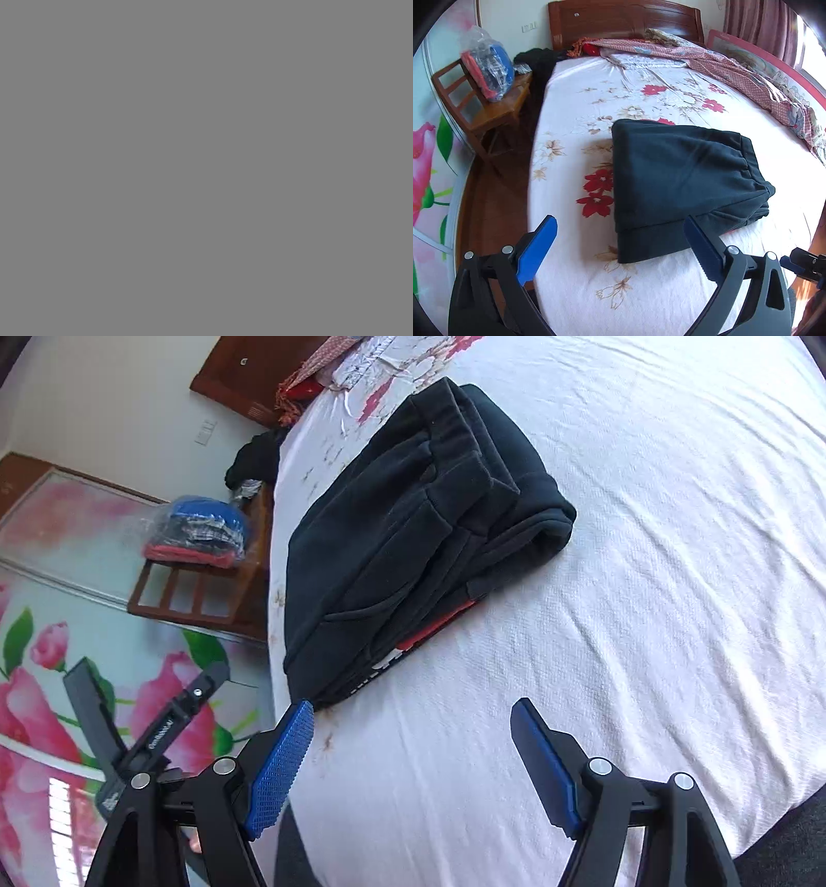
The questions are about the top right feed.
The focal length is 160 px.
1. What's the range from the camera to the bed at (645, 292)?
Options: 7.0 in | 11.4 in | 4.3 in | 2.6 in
7.0 in
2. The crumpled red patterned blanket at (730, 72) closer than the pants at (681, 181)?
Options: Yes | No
No
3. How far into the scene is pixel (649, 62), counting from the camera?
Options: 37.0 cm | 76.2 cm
76.2 cm
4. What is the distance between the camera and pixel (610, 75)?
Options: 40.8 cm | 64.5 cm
64.5 cm
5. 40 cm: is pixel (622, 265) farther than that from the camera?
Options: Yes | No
No
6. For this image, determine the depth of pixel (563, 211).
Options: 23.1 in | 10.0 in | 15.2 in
10.0 in
